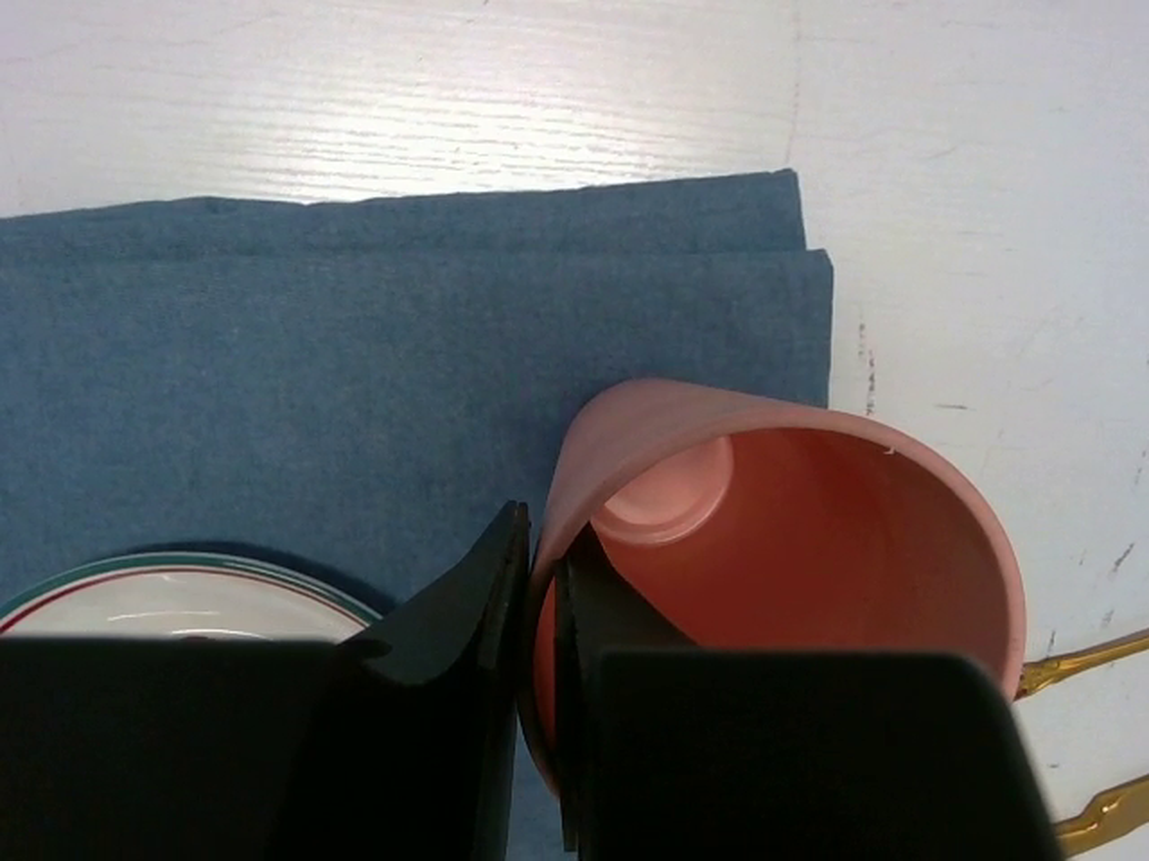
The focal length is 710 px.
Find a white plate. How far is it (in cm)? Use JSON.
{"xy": [149, 592], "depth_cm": 23.5}
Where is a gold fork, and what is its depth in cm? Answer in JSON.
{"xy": [1119, 811], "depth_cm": 29.7}
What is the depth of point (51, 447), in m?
0.230
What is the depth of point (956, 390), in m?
0.251
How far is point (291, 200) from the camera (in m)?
0.221
